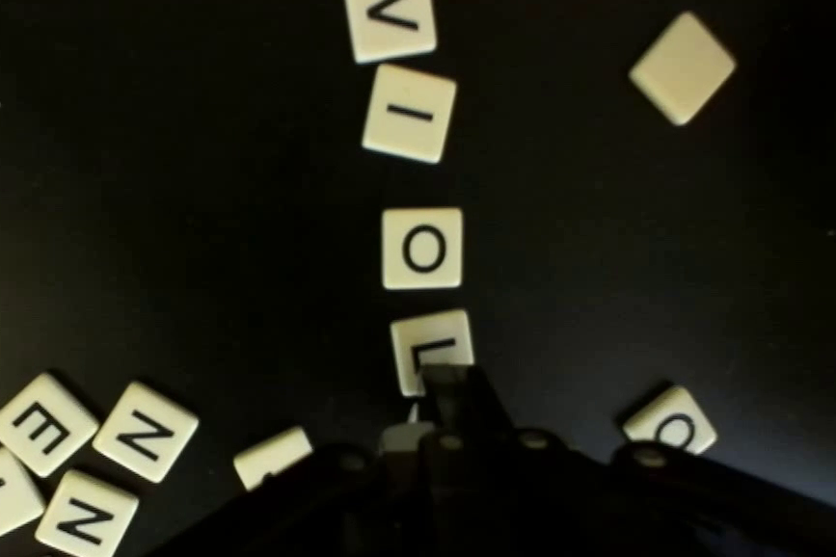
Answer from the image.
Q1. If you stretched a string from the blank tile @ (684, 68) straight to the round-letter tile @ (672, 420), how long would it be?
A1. Approx. 86 mm

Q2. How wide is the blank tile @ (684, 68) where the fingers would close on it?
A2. Approx. 21 mm

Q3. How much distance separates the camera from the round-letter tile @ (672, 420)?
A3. Approx. 181 mm

